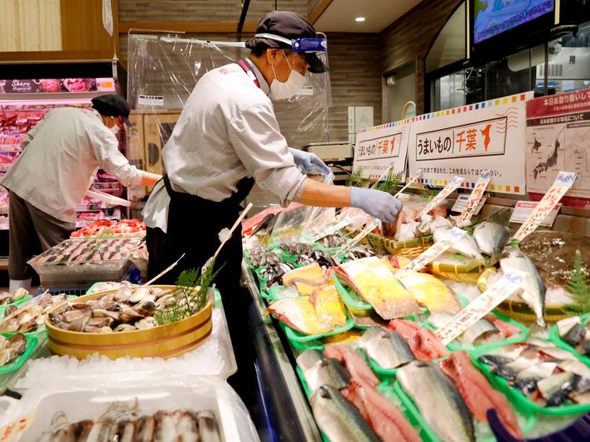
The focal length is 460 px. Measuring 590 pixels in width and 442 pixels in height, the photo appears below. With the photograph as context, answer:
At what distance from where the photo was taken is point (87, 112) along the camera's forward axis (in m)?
4.24

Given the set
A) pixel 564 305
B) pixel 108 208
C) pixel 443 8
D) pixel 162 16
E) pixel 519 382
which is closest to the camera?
pixel 519 382

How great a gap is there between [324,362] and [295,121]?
19.3 feet

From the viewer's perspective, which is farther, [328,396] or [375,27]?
[375,27]

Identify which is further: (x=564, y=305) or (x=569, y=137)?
(x=569, y=137)

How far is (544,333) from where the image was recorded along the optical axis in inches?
51.2

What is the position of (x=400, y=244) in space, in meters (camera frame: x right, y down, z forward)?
(0.53, 0.12, 2.34)

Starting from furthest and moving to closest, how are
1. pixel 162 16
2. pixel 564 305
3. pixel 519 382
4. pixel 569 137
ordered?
pixel 162 16 > pixel 569 137 > pixel 564 305 > pixel 519 382

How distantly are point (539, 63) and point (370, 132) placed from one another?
369cm

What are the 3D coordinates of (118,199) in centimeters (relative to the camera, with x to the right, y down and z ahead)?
(-198, -24, 512)

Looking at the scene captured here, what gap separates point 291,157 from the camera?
89.0 inches

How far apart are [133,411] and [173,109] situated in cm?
554

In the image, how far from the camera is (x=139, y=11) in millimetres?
8987

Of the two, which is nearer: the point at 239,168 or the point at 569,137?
the point at 569,137

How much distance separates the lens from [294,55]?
2573 mm

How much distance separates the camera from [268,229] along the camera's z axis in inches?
131

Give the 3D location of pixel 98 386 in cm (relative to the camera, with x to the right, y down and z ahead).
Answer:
(-53, 45, 123)

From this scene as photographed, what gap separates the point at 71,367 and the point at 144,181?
316 cm

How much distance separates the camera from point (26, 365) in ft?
4.78

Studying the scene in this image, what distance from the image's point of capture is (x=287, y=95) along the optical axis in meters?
2.79

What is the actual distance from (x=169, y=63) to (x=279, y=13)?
4.17 m

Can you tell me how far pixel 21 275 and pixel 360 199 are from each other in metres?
3.63

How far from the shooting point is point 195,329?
1.57 meters
